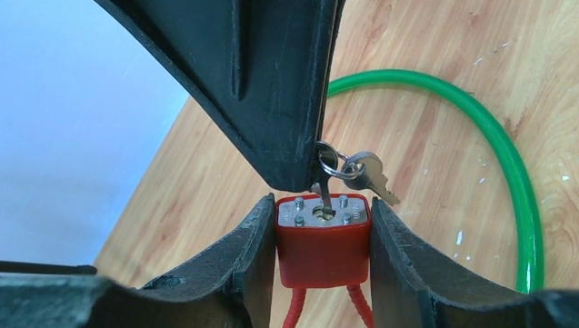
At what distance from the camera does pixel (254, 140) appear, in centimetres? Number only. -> 12.1
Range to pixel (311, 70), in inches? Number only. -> 4.2
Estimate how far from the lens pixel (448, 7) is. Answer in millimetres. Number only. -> 319
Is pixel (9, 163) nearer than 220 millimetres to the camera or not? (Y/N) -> N
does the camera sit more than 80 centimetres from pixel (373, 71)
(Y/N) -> N
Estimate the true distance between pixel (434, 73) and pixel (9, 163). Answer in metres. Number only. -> 0.527
